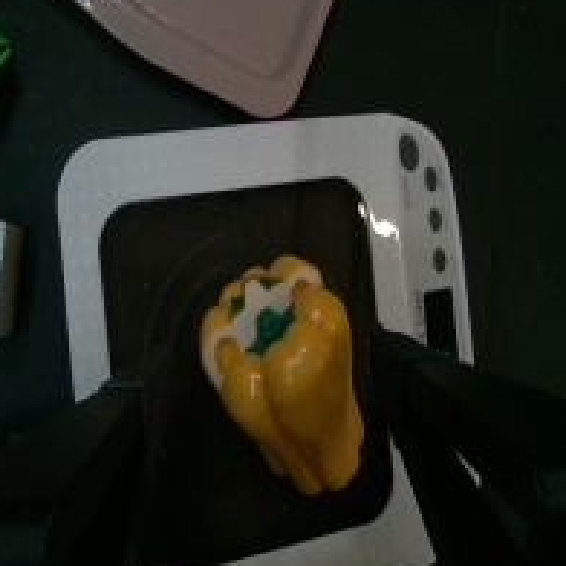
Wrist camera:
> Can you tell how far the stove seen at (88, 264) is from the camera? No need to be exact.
Close to 18 cm.
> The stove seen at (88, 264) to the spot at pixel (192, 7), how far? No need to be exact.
Straight line: 10 cm.
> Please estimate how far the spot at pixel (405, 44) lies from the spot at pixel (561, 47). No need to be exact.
That's roughly 9 cm.
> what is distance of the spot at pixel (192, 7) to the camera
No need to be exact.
Approximately 20 cm.
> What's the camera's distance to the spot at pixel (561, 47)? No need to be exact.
Roughly 25 cm from the viewpoint.
